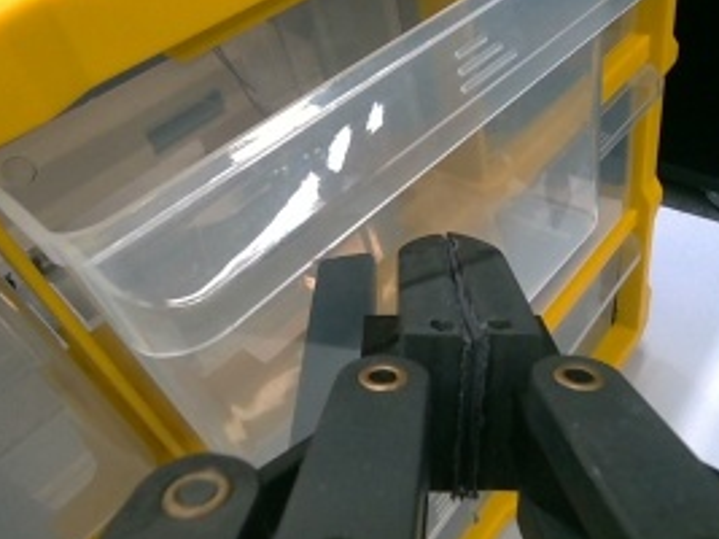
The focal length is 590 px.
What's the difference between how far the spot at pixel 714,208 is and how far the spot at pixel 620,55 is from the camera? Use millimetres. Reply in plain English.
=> Approximately 1047 mm.
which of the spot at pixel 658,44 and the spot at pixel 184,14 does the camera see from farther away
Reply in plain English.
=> That would be the spot at pixel 658,44.
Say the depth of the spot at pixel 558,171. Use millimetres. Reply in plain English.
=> Looks like 217 mm.
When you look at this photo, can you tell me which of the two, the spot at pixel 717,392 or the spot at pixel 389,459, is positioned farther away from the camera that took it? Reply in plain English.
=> The spot at pixel 717,392 is further away.
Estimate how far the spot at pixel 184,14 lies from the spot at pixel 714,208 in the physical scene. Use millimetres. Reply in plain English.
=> About 1454 mm apart.
